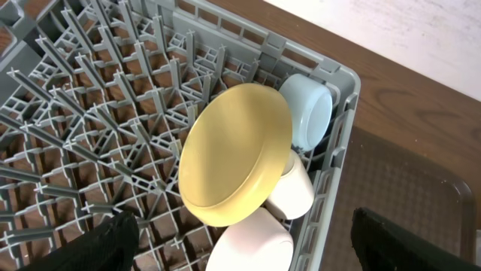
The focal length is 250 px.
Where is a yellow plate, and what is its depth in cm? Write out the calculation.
Location: (234, 156)
Endpoints: (202, 220), (268, 87)
Span in pixels = sqrt((268 - 202)^2 + (220 - 87)^2) = 148 px
Real span: about 16.5 cm
Depth = focal length * real span / span in pixels = 250 * 16.5 / 148 = 27.9 cm
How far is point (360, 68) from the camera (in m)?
0.521
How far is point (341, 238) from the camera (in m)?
0.396
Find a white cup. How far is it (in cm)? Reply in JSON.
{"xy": [289, 202], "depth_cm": 31.7}
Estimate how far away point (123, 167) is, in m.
0.338
